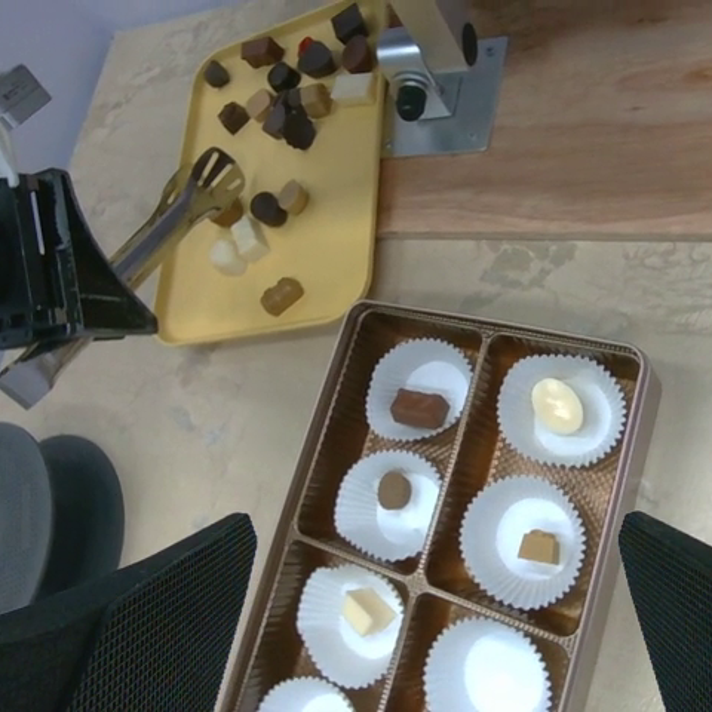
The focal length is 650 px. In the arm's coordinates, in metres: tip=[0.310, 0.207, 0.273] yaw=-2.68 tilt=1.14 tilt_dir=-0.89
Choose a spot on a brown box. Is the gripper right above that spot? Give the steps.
Brown box: at (473, 459)
Where the gripper would land: (636, 567)
Error right in the picture: about -0.087 m
Error up in the picture: about 0.066 m
Picture right, in the arm's axes = (cos(yaw), sin(yaw)) = (cos(-2.68), sin(-2.68)) = (-0.895, -0.445)
Picture up, in the arm's axes = (-sin(yaw), cos(yaw)) = (0.445, -0.895)
Move = error right * picture right + error up * picture up = -0.087 * (-0.895, -0.445) + 0.066 * (0.445, -0.895) = (0.107, -0.020) m
Goal = tip + move = (0.310, 0.207) + (0.107, -0.020) = (0.417, 0.187) m
Distance to move = sqrt(0.107^2 + (-0.020)^2) = 0.109 m
Lined up (within 0.02 m)? 0.109 >= 0.02, so no
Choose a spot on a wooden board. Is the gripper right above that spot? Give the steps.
Wooden board: at (608, 163)
Where the gripper would land: (636, 567)
Error right in the picture: about 0.013 m (as if seen from straight overhead; perspective puts the point's pixel left of the landing spot)
Error up in the picture: about 0.258 m
Picture right, in the arm's axes = (cos(yaw), sin(yaw)) = (cos(-2.68), sin(-2.68)) = (-0.895, -0.445)
Picture up, in the arm's axes = (-sin(yaw), cos(yaw)) = (0.445, -0.895)
Move = error right * picture right + error up * picture up = 0.013 * (-0.895, -0.445) + 0.258 * (0.445, -0.895) = (0.103, -0.237) m
Goal = tip + move = (0.310, 0.207) + (0.103, -0.237) = (0.413, -0.030) m
Distance to move = sqrt(0.103^2 + (-0.237)^2) = 0.258 m
Lined up (within 0.02 m)? 0.258 >= 0.02, so no
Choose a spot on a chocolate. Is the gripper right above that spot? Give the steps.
Chocolate: at (420, 408)
Where the gripper would land: (636, 567)
Error right in the picture: about -0.125 m
Error up in the picture: about 0.103 m
Picture right, in the arm's axes = (cos(yaw), sin(yaw)) = (cos(-2.68), sin(-2.68)) = (-0.895, -0.445)
Picture up, in the arm's axes = (-sin(yaw), cos(yaw)) = (0.445, -0.895)
Move = error right * picture right + error up * picture up = -0.125 * (-0.895, -0.445) + 0.103 * (0.445, -0.895) = (0.158, -0.037) m
Goal = tip + move = (0.310, 0.207) + (0.158, -0.037) = (0.468, 0.170) m
Distance to move = sqrt(0.158^2 + (-0.037)^2) = 0.162 m
Lined up (within 0.02 m)? 0.162 >= 0.02, so no
